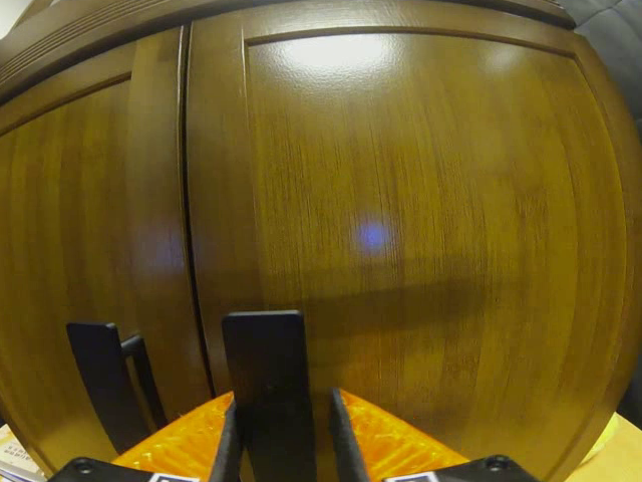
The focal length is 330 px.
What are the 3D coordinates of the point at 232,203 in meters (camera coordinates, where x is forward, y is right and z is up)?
(0.113, -0.032, 0.016)

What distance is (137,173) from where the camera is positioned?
115 millimetres

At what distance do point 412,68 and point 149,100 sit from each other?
0.111 m

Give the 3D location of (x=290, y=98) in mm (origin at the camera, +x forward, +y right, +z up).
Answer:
(111, -10, 61)

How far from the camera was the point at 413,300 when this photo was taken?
0.375ft

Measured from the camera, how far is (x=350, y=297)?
115 mm

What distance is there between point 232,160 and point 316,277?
5.8 centimetres

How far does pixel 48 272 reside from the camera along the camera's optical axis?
0.387 feet

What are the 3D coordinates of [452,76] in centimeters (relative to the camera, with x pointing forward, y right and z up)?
(11.1, 5.6, 7.7)

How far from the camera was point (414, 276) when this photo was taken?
0.114 m

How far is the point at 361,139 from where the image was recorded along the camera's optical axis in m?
0.111

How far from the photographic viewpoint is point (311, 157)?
0.112 metres

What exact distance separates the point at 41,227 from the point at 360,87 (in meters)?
0.165

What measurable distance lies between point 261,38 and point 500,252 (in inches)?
5.44

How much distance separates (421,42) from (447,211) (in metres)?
0.084

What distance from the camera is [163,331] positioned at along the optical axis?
116 millimetres

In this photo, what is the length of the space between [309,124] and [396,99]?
0.035 m

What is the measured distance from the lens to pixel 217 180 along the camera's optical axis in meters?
0.113
